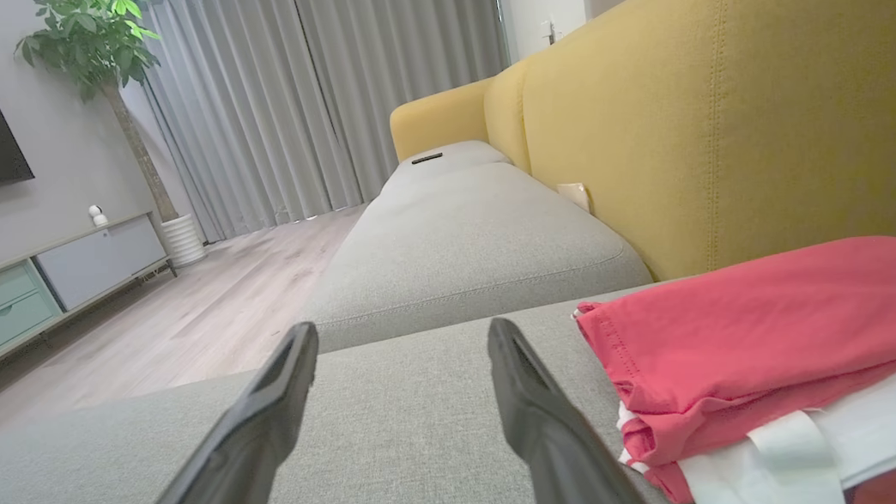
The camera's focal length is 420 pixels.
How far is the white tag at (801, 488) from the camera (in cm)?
16.3
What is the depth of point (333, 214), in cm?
377.7
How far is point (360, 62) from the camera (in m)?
3.407
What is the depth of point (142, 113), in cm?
358.7
